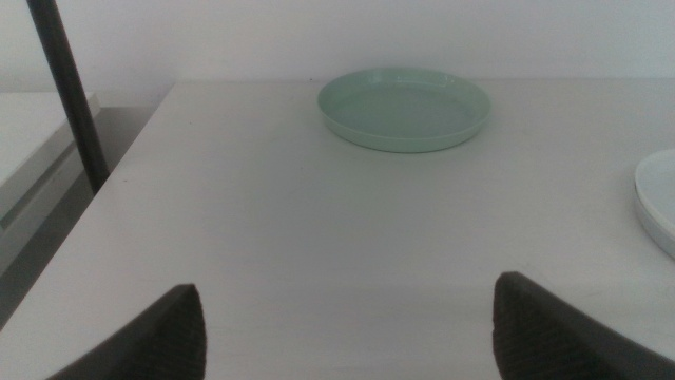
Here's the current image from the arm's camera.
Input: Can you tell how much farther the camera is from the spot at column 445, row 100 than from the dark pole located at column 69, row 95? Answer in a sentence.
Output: Compared with the dark pole located at column 69, row 95, the spot at column 445, row 100 is farther from the lens by 0.17 m.
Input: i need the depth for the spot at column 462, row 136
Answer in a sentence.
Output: From the viewpoint of this photo, the spot at column 462, row 136 is 0.47 m away.
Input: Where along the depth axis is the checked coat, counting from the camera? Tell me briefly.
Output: I can't see the checked coat here.
